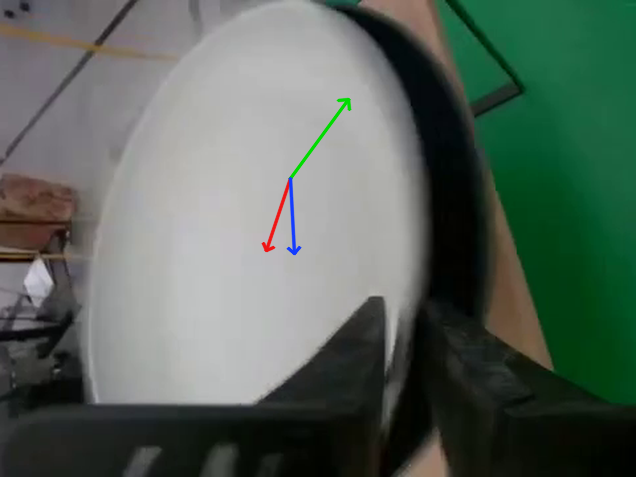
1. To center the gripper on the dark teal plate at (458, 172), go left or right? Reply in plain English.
Looks like right.
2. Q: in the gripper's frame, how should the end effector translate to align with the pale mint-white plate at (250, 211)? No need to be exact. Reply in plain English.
61 mm to the left and 7 mm up.
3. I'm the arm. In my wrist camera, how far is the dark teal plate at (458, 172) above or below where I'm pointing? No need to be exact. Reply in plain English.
The dark teal plate at (458, 172) is 34 mm up.
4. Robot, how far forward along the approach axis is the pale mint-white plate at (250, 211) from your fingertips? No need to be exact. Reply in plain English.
Approx. 74 mm.
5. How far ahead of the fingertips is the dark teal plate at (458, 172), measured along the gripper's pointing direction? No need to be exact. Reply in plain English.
Something like 16 mm.
